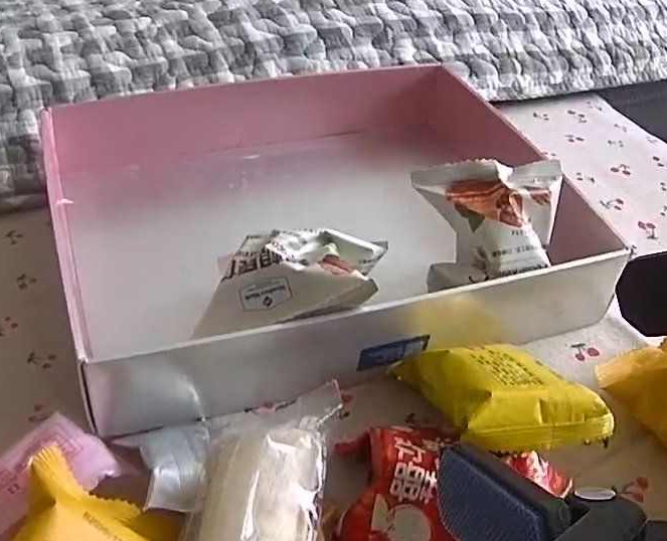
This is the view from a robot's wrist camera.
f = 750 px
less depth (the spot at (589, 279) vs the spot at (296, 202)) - The spot at (589, 279).
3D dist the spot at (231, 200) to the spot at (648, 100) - 16.3in.
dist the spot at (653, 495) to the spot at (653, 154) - 11.8in.
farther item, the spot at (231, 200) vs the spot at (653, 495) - The spot at (231, 200).
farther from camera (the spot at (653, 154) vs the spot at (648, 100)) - The spot at (648, 100).
